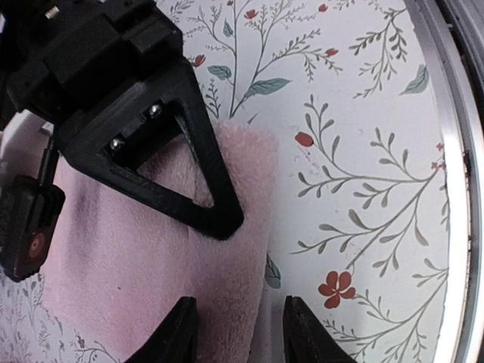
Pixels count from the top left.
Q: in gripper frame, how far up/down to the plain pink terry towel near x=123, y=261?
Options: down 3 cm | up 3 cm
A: down 3 cm
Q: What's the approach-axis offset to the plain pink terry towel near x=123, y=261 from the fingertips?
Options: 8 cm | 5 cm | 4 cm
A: 5 cm
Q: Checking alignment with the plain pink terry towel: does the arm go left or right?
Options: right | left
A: left
